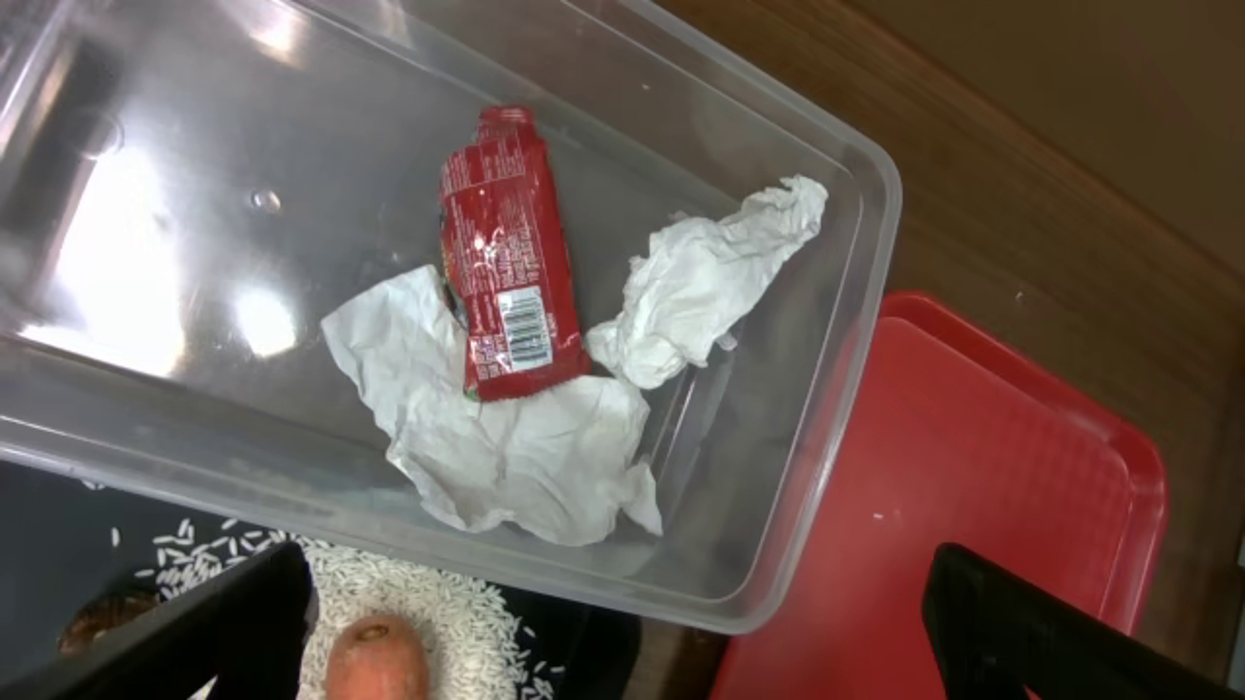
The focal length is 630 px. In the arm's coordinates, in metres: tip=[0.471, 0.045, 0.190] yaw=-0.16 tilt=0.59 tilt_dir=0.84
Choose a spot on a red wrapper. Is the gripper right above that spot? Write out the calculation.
Red wrapper: pixel (502, 245)
Where the gripper would land: (478, 451)
Error right in the image ≈ 0.007 m
Error up in the image ≈ 0.080 m
Image right, in the arm's axes = (cos(yaw), sin(yaw)) = (cos(-0.16), sin(-0.16)) = (0.987, -0.159)
Image up, in the arm's axes = (-sin(yaw), cos(yaw)) = (0.159, 0.987)
Move = error right * image right + error up * image up = 0.007 * (0.987, -0.159) + 0.080 * (0.159, 0.987) = (0.020, 0.078) m
Goal = tip + move = (0.471, 0.045) + (0.020, 0.078) = (0.491, 0.123) m
Length of the move = sqrt(0.020^2 + 0.078^2) = 0.081 m
Lined up (within 0.02 m)? 0.081 >= 0.02, so no
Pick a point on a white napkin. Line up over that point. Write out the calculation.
White napkin: pixel (520, 459)
Where the gripper would land: (478, 451)
Error right in the image ≈ 0.018 m
Error up in the image ≈ -0.005 m
Image right, in the arm's axes = (cos(yaw), sin(yaw)) = (cos(-0.16), sin(-0.16)) = (0.987, -0.159)
Image up, in the arm's axes = (-sin(yaw), cos(yaw)) = (0.159, 0.987)
Move = error right * image right + error up * image up = 0.018 * (0.987, -0.159) + (-0.005) * (0.159, 0.987) = (0.017, -0.008) m
Goal = tip + move = (0.471, 0.045) + (0.017, -0.008) = (0.488, 0.037) m
Length of the move = sqrt(0.017^2 + (-0.008)^2) = 0.019 m
Already lined up (within 0.02 m)? 0.019 < 0.02, so yes
